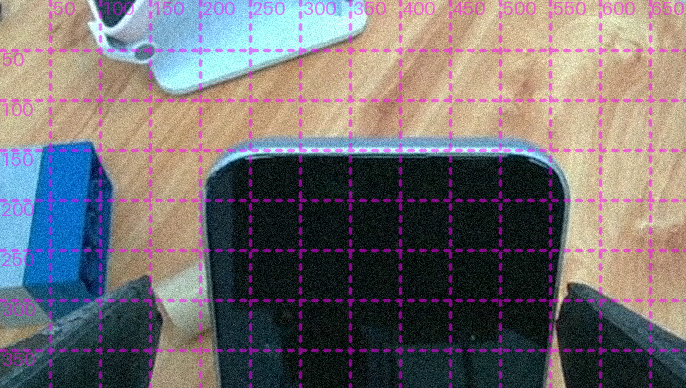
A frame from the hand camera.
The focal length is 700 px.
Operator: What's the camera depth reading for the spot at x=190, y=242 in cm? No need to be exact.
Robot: 29 centimeters
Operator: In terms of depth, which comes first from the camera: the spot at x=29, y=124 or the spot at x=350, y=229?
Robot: the spot at x=350, y=229
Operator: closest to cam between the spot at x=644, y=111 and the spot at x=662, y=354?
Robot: the spot at x=662, y=354
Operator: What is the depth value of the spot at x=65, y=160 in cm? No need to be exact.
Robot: 28 centimeters
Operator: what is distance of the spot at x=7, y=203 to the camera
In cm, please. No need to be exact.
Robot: 27 centimeters
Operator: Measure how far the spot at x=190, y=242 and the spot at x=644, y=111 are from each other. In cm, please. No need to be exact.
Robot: 22 centimeters
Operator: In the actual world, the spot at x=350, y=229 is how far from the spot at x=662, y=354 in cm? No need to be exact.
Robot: 6 centimeters
